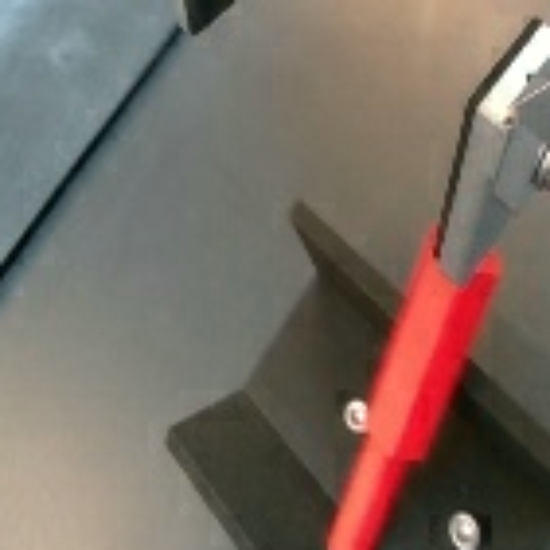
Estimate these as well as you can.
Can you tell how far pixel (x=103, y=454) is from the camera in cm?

28.8 cm.

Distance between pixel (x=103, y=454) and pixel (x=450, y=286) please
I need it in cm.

18.5 cm.

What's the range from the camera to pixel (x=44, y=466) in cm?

29.7 cm.

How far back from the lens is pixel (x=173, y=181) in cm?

32.1 cm.

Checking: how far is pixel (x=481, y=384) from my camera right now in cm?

19.3 cm.

